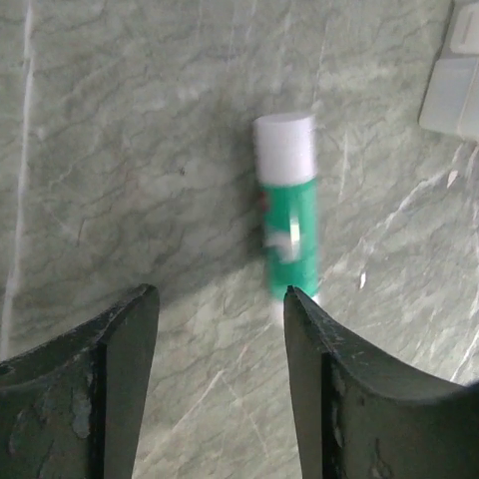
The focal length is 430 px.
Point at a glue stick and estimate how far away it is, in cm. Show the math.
Pixel: (286, 221)
Edges: (264, 207), (316, 205)
Size in the image = √((316 - 264)² + (207 - 205)²) = 52 px
True size ≈ 2.0 cm
Distance = focal length × true size / size in the image = 430 × 2.0 / 52 = 16.5 cm
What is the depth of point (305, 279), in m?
0.169
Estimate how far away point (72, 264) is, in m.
0.135
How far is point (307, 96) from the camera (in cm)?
16.3
